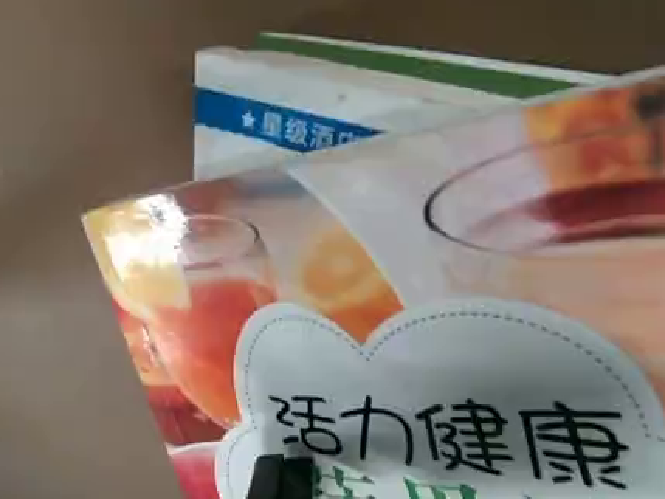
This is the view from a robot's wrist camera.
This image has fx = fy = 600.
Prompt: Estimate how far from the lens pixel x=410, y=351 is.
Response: 125 mm

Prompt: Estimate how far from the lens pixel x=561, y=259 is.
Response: 106 mm

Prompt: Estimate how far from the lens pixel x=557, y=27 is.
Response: 143 mm

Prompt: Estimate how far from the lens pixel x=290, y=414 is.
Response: 144 mm

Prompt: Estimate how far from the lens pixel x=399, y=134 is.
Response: 113 mm

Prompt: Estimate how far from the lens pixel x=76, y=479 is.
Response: 315 mm

